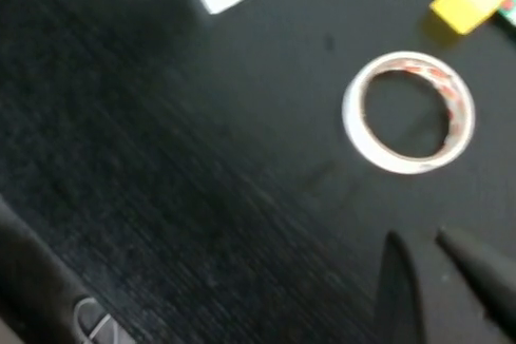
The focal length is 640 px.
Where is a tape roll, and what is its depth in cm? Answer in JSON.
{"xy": [416, 63], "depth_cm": 49.9}
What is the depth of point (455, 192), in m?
0.485
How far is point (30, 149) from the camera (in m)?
0.465
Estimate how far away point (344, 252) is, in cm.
46.3
